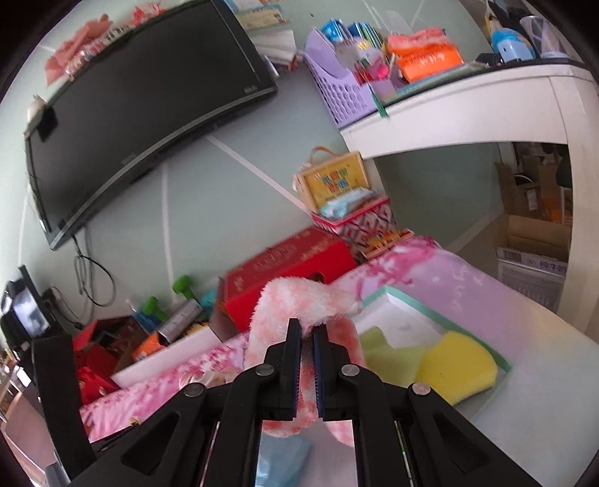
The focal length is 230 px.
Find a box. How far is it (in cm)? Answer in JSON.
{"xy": [315, 254], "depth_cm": 55.2}
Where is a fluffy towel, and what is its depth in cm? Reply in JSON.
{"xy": [315, 303], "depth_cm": 13.2}
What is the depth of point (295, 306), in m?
0.13
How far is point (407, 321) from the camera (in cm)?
28.7
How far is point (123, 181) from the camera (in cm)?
46.3
